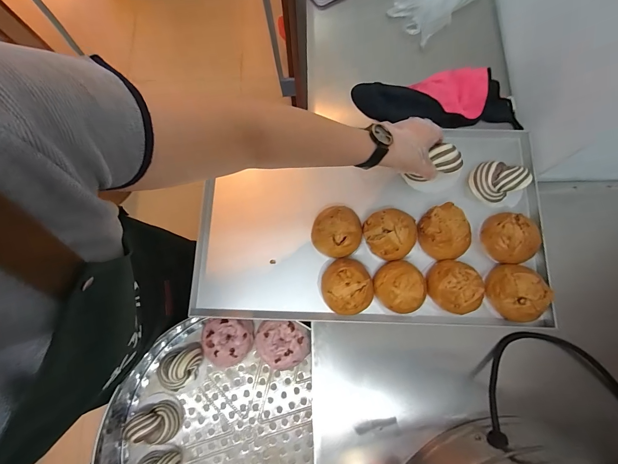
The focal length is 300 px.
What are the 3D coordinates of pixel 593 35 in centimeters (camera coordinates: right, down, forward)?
(57.6, -39.9, 60.2)

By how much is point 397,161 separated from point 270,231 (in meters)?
0.278

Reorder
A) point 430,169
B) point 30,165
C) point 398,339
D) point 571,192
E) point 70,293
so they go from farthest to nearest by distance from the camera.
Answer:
1. point 398,339
2. point 571,192
3. point 430,169
4. point 70,293
5. point 30,165

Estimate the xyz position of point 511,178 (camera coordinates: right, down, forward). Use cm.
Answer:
(35.0, -9.2, 51.3)

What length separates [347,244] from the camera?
1.604 ft

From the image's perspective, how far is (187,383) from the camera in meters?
0.623

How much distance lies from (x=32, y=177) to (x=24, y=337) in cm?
11.2

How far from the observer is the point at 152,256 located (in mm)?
575

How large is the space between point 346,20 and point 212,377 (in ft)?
2.760

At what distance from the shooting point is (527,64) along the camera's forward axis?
0.678 m

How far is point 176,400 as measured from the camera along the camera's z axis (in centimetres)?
62.0

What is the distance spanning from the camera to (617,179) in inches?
21.80

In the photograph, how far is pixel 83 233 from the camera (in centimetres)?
22.6

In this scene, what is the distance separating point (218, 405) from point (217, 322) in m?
0.177

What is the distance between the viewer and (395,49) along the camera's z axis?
64.8cm

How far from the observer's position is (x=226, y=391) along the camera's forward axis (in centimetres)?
63.5

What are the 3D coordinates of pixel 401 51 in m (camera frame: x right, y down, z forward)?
(0.202, -0.394, 0.647)

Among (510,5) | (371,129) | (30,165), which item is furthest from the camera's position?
(510,5)

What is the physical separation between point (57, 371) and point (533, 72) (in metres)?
0.979

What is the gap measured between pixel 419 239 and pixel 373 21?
0.506 metres

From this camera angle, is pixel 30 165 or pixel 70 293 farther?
pixel 70 293

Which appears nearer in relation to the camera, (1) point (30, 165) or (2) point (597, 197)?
(1) point (30, 165)

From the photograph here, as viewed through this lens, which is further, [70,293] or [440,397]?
[440,397]
